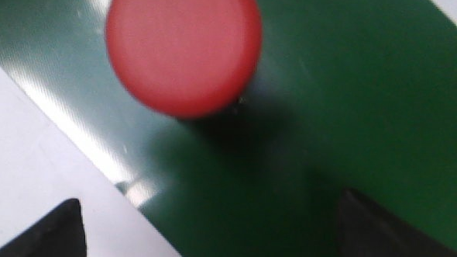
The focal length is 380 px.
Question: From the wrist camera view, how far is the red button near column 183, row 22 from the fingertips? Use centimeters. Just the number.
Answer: 6.7

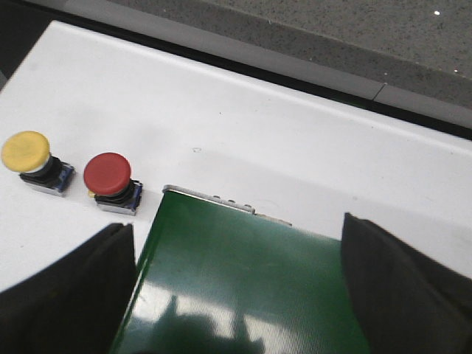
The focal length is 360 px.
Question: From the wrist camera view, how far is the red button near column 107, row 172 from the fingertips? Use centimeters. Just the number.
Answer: 21.7

